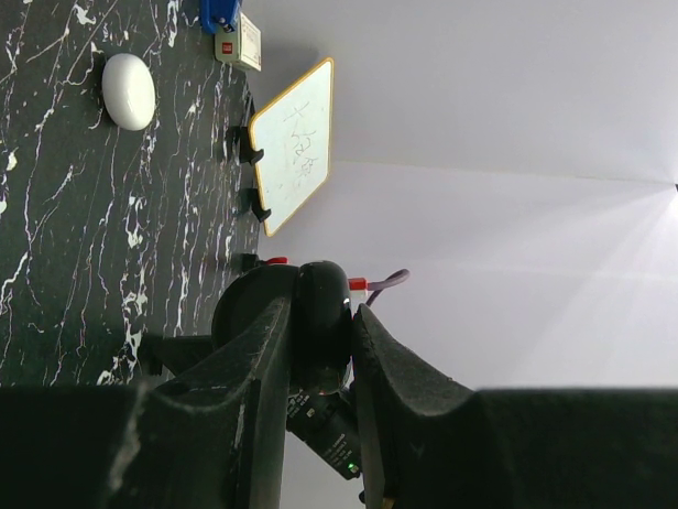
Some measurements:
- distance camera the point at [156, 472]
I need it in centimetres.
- approx. 4.1 cm
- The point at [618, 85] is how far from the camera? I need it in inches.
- approx. 29.7 in
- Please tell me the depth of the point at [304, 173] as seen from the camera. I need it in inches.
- approx. 33.4 in
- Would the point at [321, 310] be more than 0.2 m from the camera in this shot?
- no
